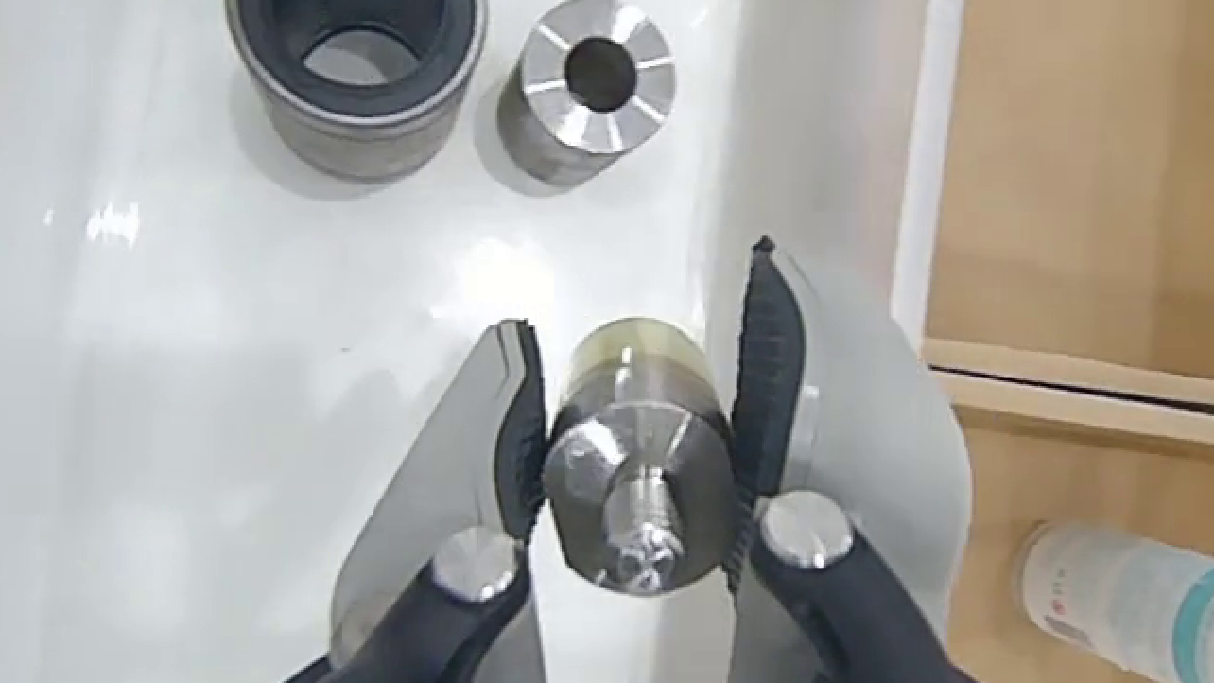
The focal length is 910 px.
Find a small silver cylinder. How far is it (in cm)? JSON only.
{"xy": [592, 89], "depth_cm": 22.9}
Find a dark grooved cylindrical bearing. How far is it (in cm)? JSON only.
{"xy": [356, 6], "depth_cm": 22.8}
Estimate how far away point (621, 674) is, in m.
0.273
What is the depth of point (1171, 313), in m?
0.329
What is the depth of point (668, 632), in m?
0.275
